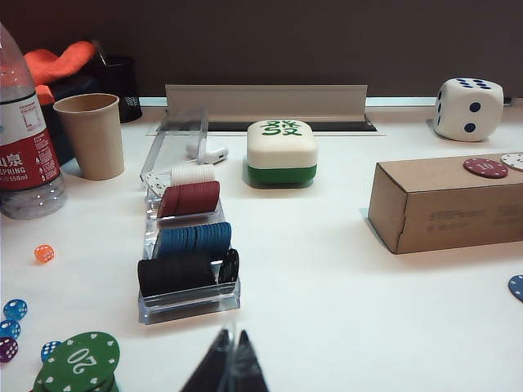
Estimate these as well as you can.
How far must I translate sideways so my jaws align with the red chip located at [484, 167]? A rough figure will do. right: 8 inches
How far in front of the tool tip does the red chip located at [484, 167] sit along the gripper's axis, ignoring sideways offset? A rough figure will do. approximately 10 inches
